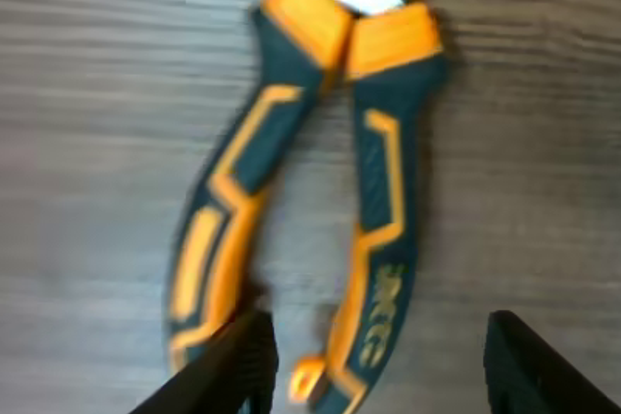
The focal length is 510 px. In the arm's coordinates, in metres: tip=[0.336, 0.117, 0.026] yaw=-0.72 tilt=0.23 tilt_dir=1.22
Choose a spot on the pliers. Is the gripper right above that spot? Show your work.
Pliers: pixel (381, 194)
Where the gripper would land: (388, 289)
Error right in the image ≈ -0.001 m
Error up in the image ≈ 0.021 m
Image right, in the arm's axes = (cos(yaw), sin(yaw)) = (cos(-0.72), sin(-0.72)) = (0.752, -0.659)
Image up, in the arm's axes = (-sin(yaw), cos(yaw)) = (0.659, 0.752)
Move = error right × image right + error up × image up = -0.001 × (0.752, -0.659) + 0.021 × (0.659, 0.752) = (0.013, 0.016) m
Target = tip + move = (0.336, 0.117) + (0.013, 0.016) = (0.349, 0.133) m
Length of the move = √(0.013² + 0.016²) = 0.021 m
Lined up (within 0.02 m)? 0.021 ≥ 0.02, so no
